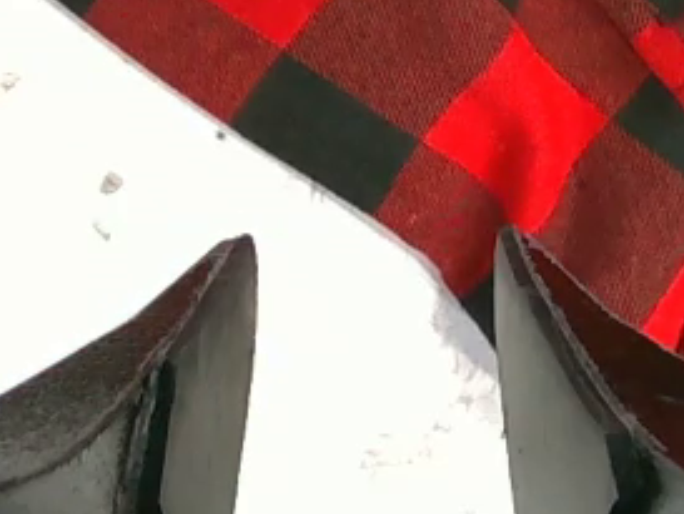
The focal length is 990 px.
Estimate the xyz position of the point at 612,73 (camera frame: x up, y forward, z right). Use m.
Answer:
(0.046, 0.239, 0.068)

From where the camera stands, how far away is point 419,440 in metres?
0.27

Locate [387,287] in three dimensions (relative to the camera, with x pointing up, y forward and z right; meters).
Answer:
(-0.007, 0.253, 0.012)

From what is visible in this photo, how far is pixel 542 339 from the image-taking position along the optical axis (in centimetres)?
10.6

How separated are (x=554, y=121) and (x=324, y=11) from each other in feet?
0.22

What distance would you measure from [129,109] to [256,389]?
79 millimetres

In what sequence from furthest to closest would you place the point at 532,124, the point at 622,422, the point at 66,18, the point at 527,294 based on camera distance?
the point at 532,124 > the point at 66,18 > the point at 527,294 > the point at 622,422

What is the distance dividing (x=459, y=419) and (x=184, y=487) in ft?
0.59

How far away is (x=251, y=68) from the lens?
0.726 ft

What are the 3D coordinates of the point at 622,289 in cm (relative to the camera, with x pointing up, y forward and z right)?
(-0.8, 25.4, 7.3)

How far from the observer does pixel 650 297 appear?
259 mm

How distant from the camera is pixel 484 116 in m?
0.24

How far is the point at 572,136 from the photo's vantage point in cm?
24.4

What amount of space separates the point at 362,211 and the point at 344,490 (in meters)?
0.08

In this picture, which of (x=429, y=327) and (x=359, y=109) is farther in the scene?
(x=429, y=327)

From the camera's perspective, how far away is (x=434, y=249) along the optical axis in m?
0.25

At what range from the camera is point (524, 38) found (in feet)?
0.76

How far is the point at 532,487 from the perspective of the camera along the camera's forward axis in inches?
4.53

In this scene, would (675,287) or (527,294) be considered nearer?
(527,294)

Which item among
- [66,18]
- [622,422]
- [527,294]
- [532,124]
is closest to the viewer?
[622,422]

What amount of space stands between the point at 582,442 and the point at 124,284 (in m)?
0.17

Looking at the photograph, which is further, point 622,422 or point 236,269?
point 236,269

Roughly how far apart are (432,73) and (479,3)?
2.0cm
